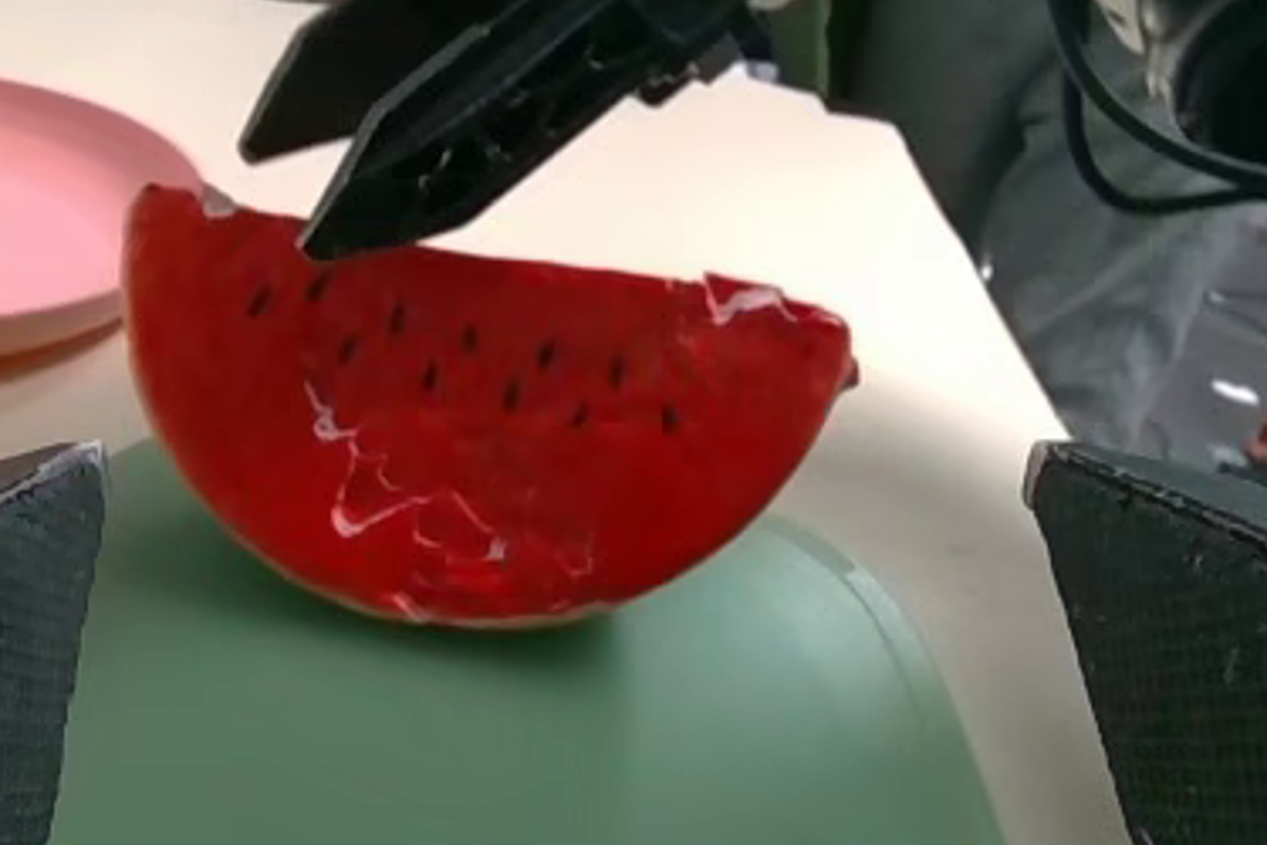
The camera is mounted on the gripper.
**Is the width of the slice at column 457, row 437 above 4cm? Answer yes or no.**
yes

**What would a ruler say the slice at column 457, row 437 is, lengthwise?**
about 13.4cm

